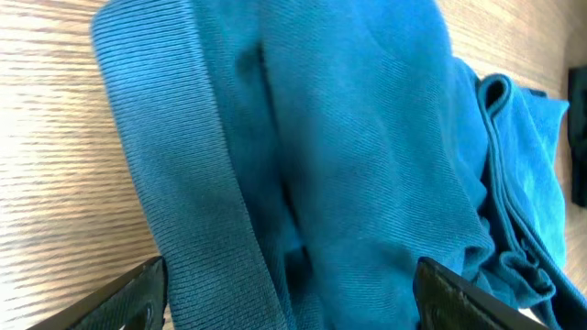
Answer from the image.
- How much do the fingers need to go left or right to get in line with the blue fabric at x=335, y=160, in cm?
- 1.6 cm to the right
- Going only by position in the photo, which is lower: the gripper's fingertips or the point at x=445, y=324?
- the point at x=445, y=324
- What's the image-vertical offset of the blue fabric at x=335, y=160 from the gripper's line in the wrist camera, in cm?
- 2.5 cm up
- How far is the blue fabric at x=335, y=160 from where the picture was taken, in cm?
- 11.2 cm
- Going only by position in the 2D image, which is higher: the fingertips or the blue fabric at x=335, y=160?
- the blue fabric at x=335, y=160
